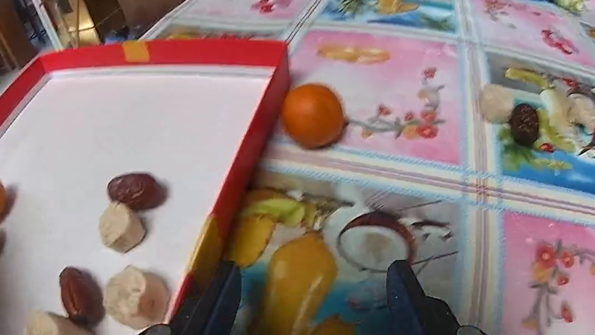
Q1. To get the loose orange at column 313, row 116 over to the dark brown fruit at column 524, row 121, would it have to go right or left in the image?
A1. right

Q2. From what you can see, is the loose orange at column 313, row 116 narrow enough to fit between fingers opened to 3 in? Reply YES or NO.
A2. YES

